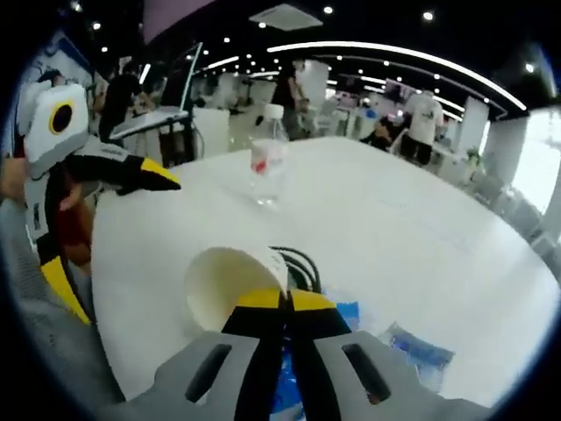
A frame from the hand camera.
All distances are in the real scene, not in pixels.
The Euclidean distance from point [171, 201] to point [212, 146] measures 1.8 m.
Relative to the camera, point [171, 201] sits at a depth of 0.3 m.
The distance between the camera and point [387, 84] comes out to 2.2 m.
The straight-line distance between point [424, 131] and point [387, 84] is 1.1 m.
